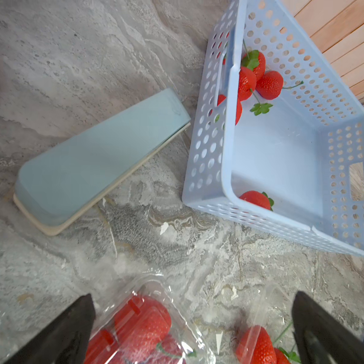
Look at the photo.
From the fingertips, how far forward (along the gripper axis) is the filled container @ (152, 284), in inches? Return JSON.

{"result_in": 2.7}

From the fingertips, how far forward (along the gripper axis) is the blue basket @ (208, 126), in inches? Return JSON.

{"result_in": 5.8}

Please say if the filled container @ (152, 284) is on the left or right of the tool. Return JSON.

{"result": "left"}

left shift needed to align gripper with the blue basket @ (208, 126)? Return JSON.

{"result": false}

